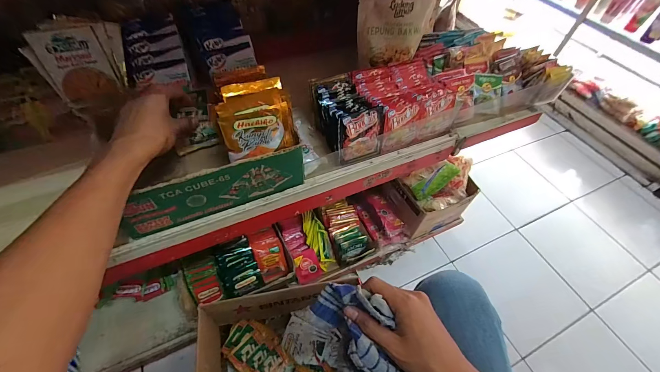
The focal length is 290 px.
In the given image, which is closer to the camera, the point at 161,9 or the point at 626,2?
the point at 161,9

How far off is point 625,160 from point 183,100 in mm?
1604

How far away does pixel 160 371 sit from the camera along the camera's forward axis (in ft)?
2.376

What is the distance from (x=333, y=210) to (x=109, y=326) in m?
0.623

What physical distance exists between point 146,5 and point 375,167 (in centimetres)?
51.5

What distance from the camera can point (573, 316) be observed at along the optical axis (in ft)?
3.027

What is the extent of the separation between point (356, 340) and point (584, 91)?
5.157 ft

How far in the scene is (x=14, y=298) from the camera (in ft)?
0.562

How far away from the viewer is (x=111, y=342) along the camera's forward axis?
2.261 ft

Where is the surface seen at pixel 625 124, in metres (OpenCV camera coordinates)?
(1.206, -0.250, 1.190)

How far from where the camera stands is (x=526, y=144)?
58.39 inches

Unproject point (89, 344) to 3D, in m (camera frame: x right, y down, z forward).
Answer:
(-0.556, 0.365, 0.675)

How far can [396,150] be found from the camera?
0.527 m

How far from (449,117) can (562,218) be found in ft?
3.083

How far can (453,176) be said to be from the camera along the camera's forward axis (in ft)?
2.716

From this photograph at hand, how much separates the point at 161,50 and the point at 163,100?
25.0 centimetres

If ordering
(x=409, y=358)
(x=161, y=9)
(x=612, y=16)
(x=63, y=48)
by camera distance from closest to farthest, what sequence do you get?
1. (x=409, y=358)
2. (x=63, y=48)
3. (x=161, y=9)
4. (x=612, y=16)

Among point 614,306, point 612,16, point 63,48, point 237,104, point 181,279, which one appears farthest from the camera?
point 612,16

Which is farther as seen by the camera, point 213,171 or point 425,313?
point 213,171

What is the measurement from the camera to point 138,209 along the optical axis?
1.181 ft

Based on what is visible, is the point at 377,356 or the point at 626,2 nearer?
the point at 377,356

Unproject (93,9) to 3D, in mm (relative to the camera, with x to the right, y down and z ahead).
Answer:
(-415, -309, 513)

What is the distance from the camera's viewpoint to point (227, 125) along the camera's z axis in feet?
1.057
